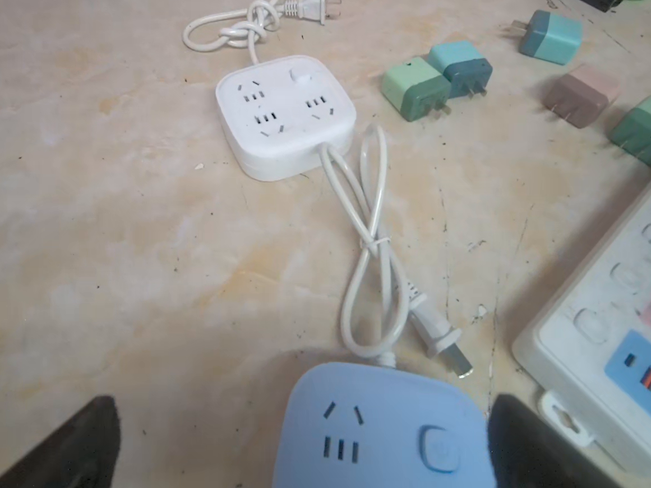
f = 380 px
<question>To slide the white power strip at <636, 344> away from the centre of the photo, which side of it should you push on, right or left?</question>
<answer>Left.</answer>
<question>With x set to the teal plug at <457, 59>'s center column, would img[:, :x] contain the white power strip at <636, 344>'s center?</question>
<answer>No.</answer>
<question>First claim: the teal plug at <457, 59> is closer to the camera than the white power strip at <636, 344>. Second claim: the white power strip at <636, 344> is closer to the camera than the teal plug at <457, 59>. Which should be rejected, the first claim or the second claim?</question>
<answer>The first claim.</answer>
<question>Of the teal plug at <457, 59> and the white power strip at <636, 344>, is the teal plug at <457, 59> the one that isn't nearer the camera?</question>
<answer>Yes.</answer>
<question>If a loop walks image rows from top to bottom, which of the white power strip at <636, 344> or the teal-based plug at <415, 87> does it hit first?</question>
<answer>The teal-based plug.</answer>
